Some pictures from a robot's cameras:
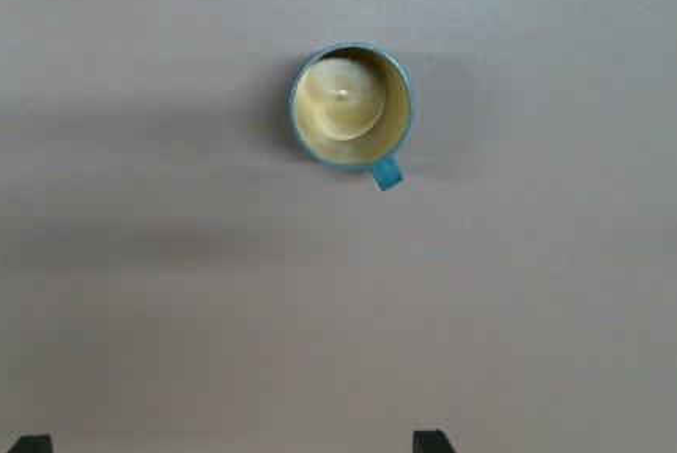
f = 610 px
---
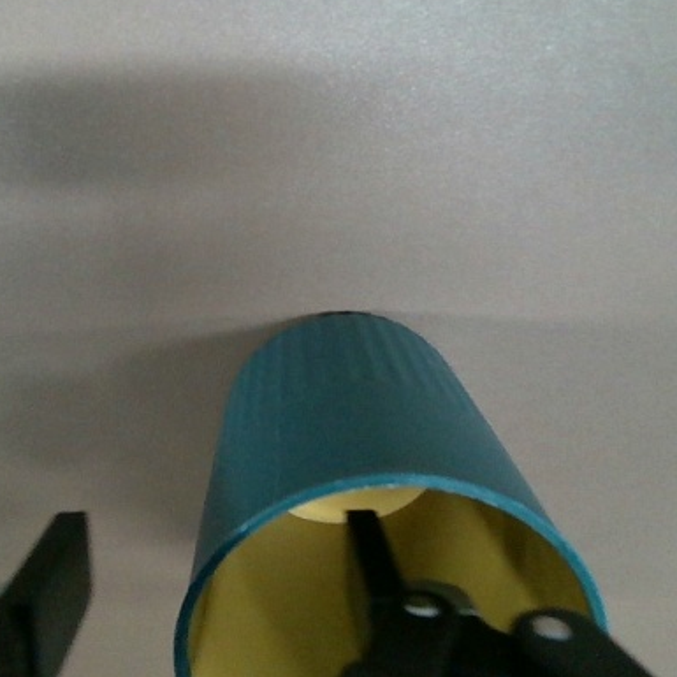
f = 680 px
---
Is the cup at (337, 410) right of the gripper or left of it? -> right
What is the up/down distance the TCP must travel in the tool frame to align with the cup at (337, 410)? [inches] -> up: 1.4 inches
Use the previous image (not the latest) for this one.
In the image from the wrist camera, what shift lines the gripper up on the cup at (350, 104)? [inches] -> right: 2.9 inches, up: 4.4 inches
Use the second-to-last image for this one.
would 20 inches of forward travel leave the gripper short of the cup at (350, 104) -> nope
